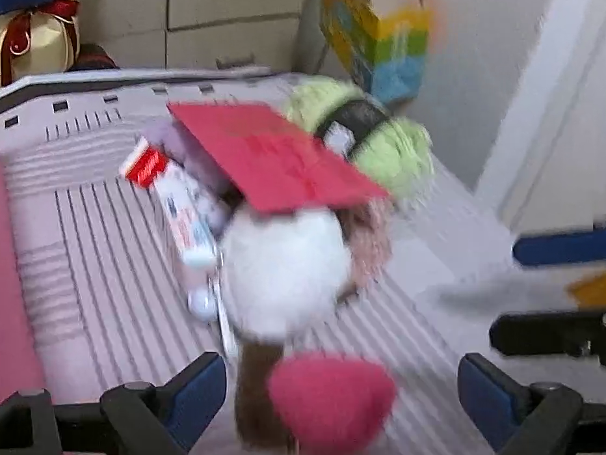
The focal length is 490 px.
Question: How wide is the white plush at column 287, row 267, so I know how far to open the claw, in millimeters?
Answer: 70 millimetres.

